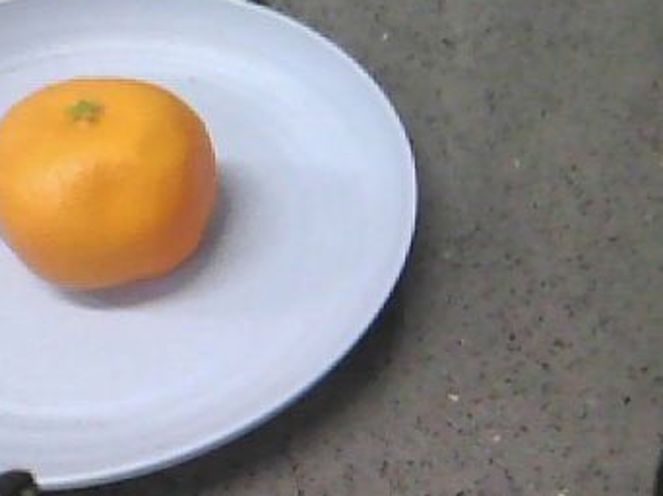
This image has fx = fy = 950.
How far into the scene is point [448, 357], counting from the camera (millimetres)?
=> ~313 millimetres
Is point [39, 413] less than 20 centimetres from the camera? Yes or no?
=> no
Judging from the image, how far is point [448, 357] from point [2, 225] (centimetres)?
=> ~15.1 centimetres
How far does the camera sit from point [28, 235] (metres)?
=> ~0.304 metres
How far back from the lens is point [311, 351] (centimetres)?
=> ~30.0 centimetres
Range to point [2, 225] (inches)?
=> ~12.2 inches
